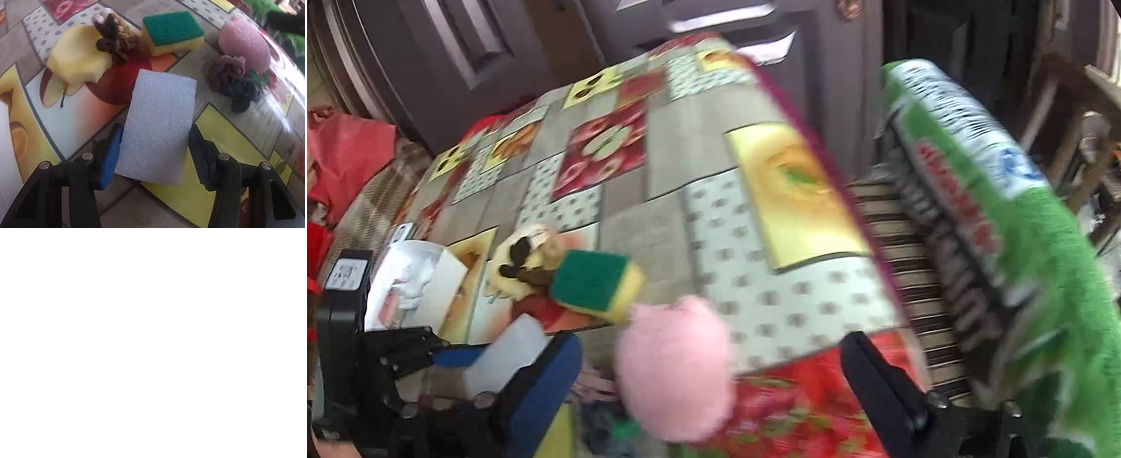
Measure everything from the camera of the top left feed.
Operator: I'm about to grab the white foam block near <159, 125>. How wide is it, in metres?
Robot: 0.047
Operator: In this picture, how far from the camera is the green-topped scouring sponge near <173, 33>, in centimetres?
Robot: 14.3
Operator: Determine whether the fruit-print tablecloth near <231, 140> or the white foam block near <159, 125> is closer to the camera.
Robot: white foam block
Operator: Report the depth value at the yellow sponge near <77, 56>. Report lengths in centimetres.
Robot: 12.0
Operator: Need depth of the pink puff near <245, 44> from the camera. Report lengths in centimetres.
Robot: 13.3
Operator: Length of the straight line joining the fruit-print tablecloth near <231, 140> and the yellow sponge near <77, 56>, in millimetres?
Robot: 165
